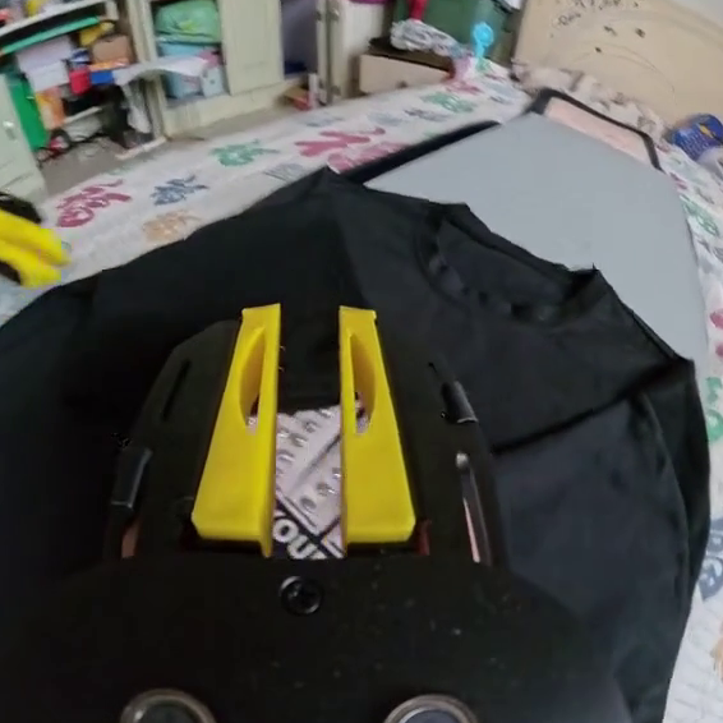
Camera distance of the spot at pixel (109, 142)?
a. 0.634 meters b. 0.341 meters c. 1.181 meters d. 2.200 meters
d.
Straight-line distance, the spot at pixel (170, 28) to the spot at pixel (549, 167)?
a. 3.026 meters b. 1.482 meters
a.
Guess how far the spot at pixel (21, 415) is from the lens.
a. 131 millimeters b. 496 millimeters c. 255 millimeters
c.
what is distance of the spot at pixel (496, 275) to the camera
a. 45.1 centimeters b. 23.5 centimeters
a.
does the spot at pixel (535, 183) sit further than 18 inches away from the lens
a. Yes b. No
a.
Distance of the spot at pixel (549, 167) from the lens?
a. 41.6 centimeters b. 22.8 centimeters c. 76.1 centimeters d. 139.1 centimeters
c.
